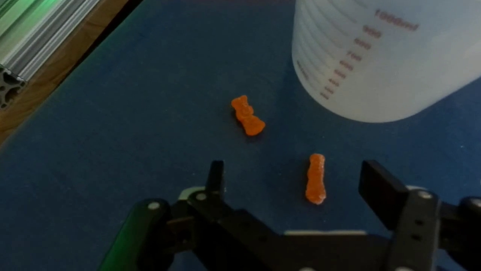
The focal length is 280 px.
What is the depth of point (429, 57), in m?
0.10
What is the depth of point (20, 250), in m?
0.16
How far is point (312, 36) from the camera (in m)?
0.14
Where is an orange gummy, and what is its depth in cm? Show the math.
Pixel: (315, 180)
Edge pixels: (315, 153), (315, 204)
Apparent span = 204 - 153 = 51 px
Physical span: about 3.2 cm
Distance from the camera = focal length * physical span / apparent span = 280 * 3.2 / 51 = 17.6 cm
